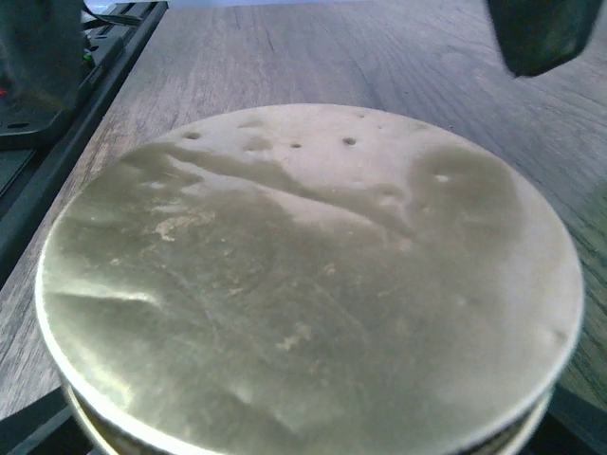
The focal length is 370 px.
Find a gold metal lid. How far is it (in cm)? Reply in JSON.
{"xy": [300, 279], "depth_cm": 5.2}
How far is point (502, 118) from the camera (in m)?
0.233
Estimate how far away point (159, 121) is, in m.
0.234
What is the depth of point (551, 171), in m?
0.188
